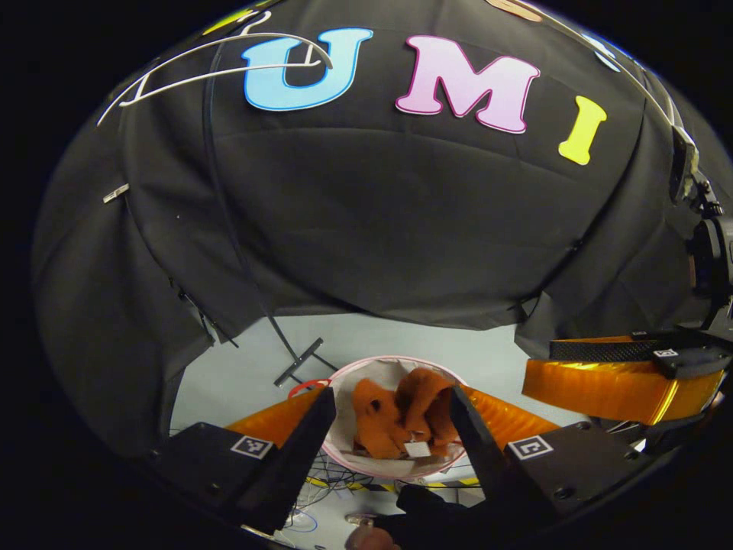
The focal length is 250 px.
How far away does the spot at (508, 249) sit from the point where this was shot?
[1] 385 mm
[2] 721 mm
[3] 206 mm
[2] 721 mm
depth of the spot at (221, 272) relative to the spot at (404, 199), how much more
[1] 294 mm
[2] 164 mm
[1] 294 mm
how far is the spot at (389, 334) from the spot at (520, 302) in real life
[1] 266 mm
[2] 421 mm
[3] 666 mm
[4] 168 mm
[3] 666 mm
